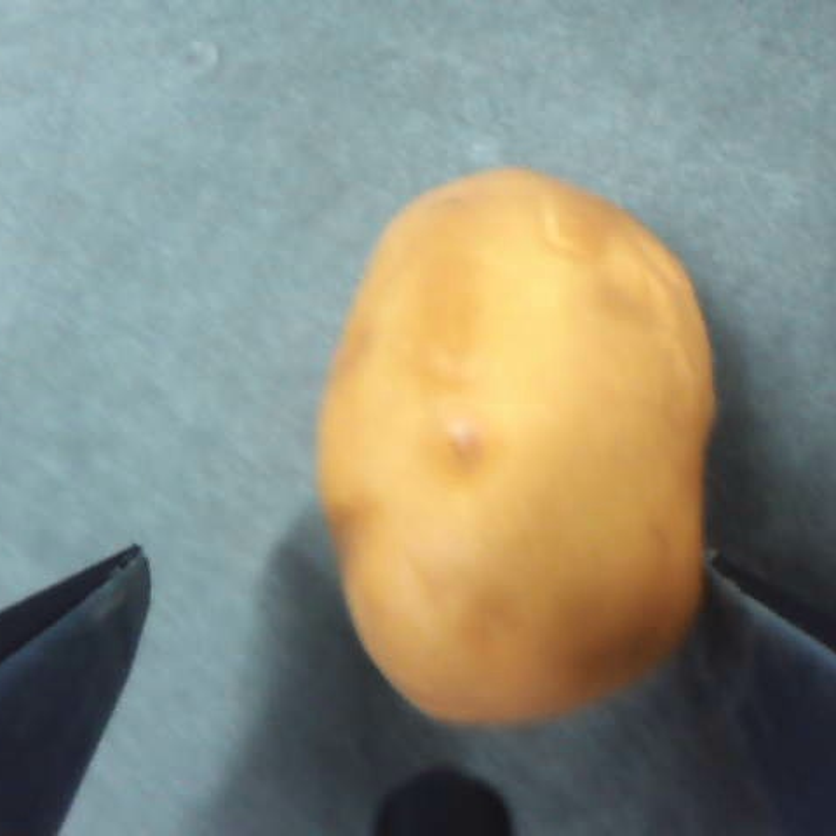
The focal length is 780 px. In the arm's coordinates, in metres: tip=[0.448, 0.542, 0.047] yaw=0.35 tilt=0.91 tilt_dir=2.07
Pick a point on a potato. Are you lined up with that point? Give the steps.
Potato: at (518, 413)
Spot straight below the gripper: (432, 567)
Error right in the picture ≈ 0.018 m
Error up in the picture ≈ 0.006 m
Picture right, in the arm's axes = (cos(yaw), sin(yaw)) = (cos(0.35), sin(0.35)) = (0.939, 0.343)
Picture up, in the arm's axes = (-sin(yaw), cos(yaw)) = (-0.343, 0.939)
Move = error right × picture right + error up × picture up = 0.018 × (0.939, 0.343) + 0.006 × (-0.343, 0.939) = (0.015, 0.012) m
Target = tip + move = (0.448, 0.542) + (0.015, 0.012) = (0.463, 0.554) m
Length of the move = √(0.015² + 0.012²) = 0.019 m
Lined up (within 0.02 m)? 0.019 < 0.02, so yes
